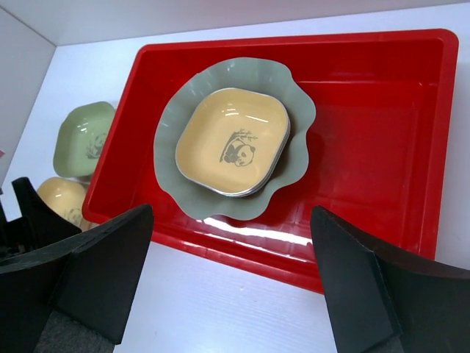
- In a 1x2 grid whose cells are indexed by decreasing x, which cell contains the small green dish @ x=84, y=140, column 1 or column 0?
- column 1
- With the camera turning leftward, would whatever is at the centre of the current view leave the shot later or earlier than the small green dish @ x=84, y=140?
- earlier
